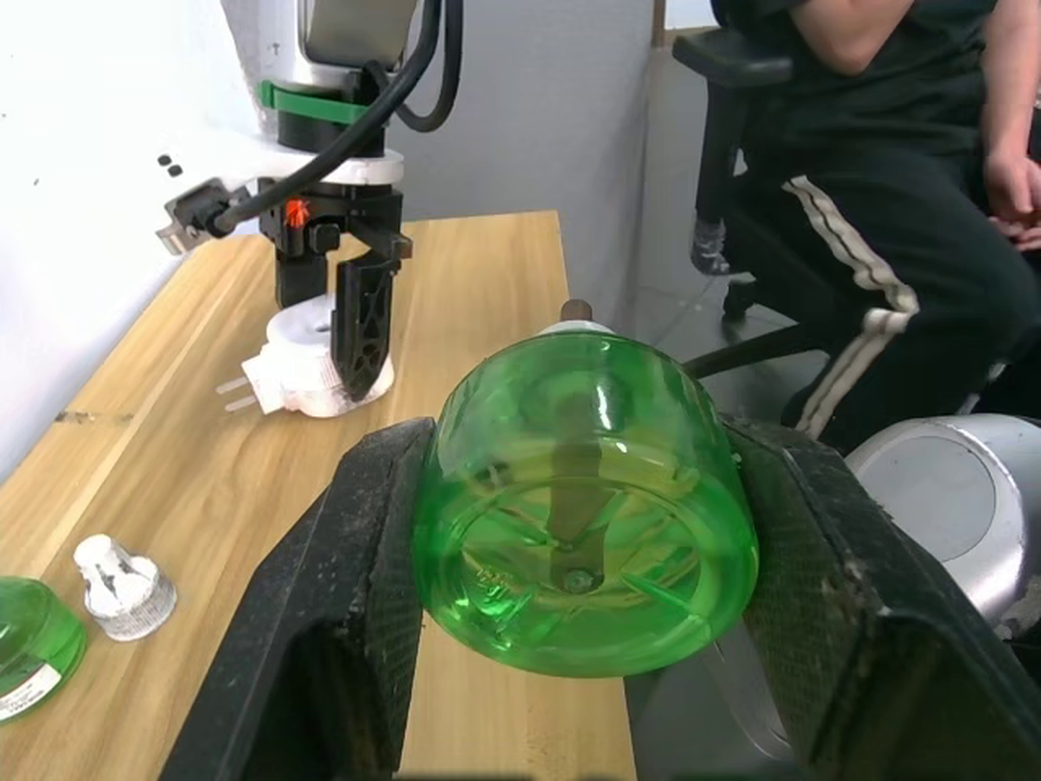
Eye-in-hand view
Input: Suppose the translucent green liquid bottle at (583, 549) stays put and the small green bottle at (41, 633) is blown toward it. Would the small green bottle at (41, 633) drift to the right in the photo?
(1) no
(2) yes
Output: 2
Input: Shifting my gaze from the white cap at (132, 597) to the translucent green liquid bottle at (583, 549) in this shot, do my eyes move left or right?
(1) left
(2) right
Output: 2
Input: If this image were split down the middle into two tiles, which tile would hold the white cap at (132, 597), right or left?
(1) right
(2) left
Output: 2
Input: First claim: the white cap at (132, 597) is nearer the camera than the translucent green liquid bottle at (583, 549). Second claim: the translucent green liquid bottle at (583, 549) is nearer the camera than the white cap at (132, 597). Which is true, the second claim or the first claim?
(1) the second claim
(2) the first claim
Output: 1
Input: Pulled directly away from the camera, would the small green bottle at (41, 633) lead the way ahead of the translucent green liquid bottle at (583, 549)?
(1) no
(2) yes
Output: 2
